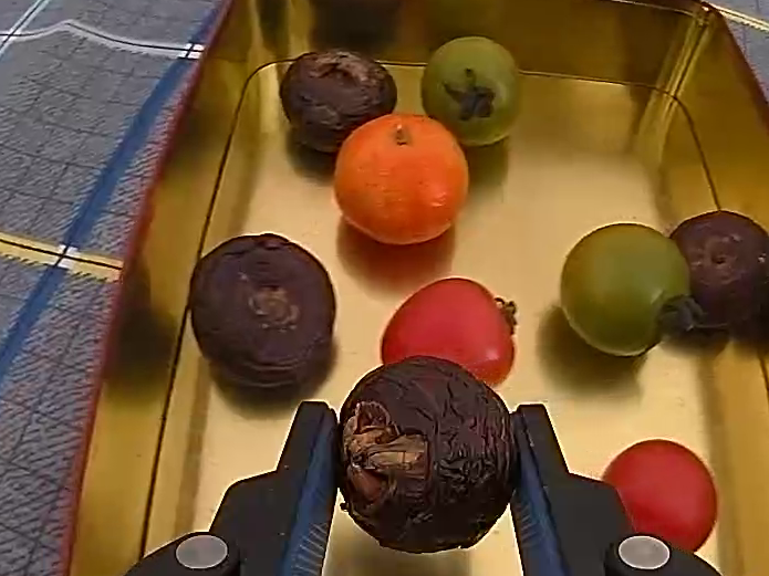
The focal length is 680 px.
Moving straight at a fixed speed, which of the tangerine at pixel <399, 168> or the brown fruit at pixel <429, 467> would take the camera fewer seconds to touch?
The brown fruit.
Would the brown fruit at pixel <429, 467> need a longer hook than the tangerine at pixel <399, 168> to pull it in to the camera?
No.
